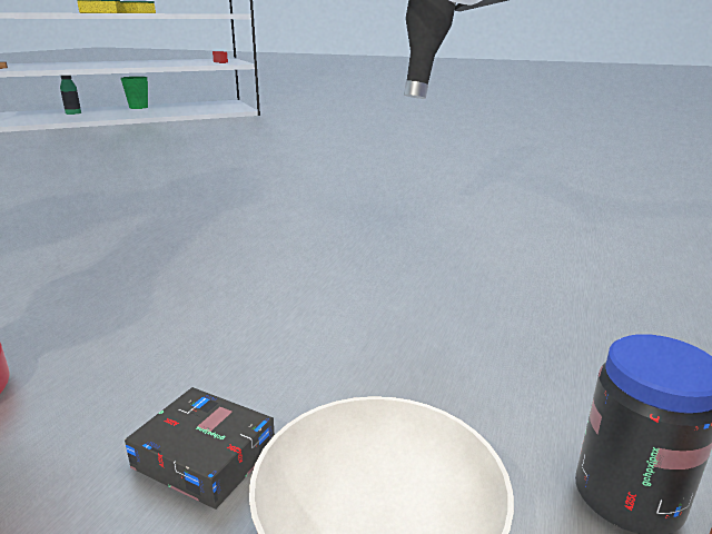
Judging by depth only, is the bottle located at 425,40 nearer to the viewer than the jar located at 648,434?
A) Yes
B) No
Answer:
B
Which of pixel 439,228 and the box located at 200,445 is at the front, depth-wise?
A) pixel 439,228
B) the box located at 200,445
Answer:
B
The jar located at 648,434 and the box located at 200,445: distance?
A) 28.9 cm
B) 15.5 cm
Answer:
A
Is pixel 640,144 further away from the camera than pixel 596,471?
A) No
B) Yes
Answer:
B
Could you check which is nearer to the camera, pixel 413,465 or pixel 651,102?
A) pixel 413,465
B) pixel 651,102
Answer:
A
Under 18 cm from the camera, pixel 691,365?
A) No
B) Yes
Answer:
A
